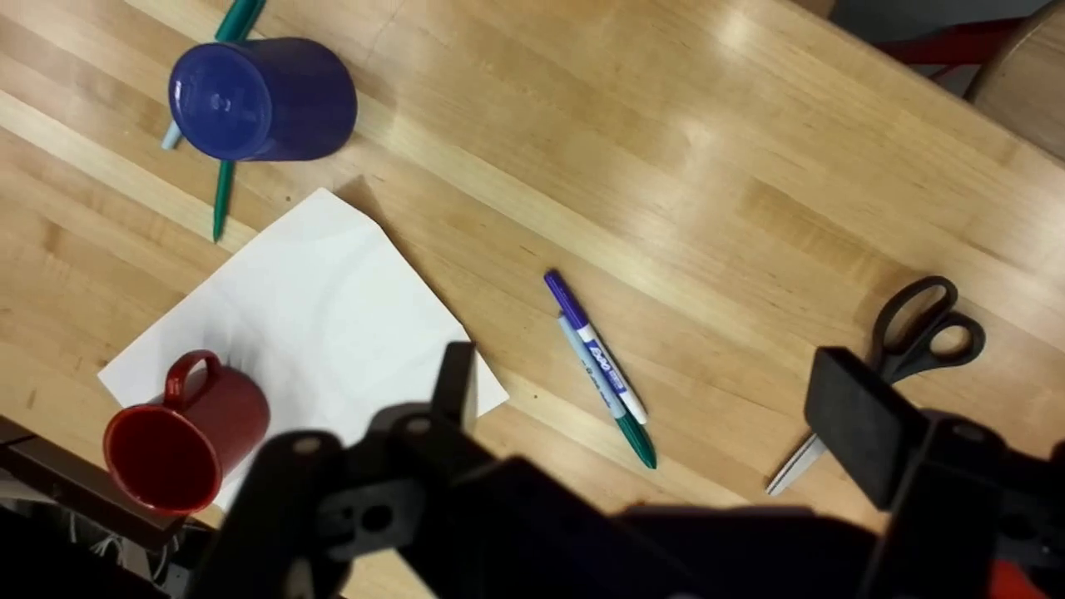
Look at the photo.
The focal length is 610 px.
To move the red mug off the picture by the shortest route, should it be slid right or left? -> left
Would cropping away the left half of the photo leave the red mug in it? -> no
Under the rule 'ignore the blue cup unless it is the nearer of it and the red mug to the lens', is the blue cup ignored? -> no
